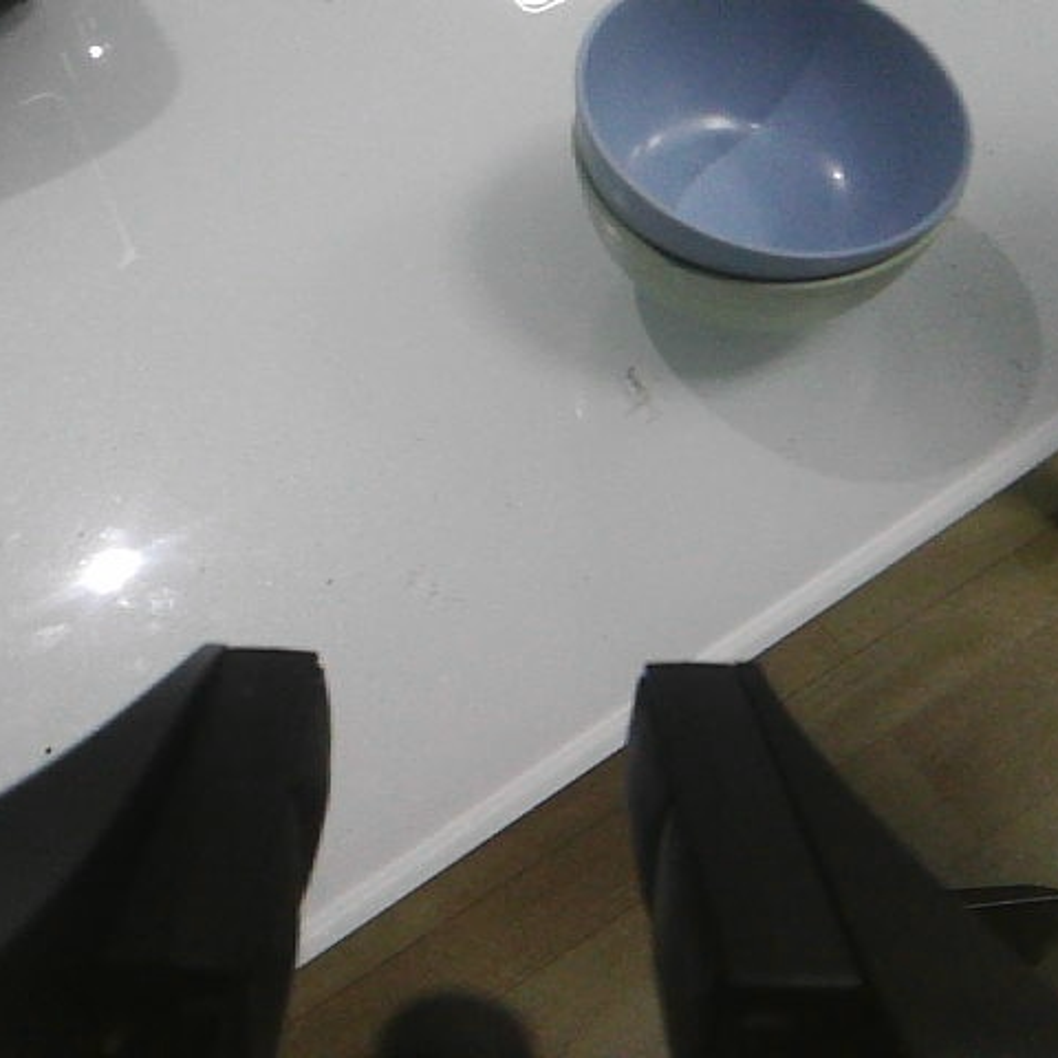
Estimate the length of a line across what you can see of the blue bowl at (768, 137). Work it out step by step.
True span ≈ 13.2 cm
Edge pixels: (576, 139), (968, 139)
Span in pixels = 968 - 576 = 392 px
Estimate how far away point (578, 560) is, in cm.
36.2
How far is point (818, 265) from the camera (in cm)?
33.4
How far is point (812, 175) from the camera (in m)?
0.414
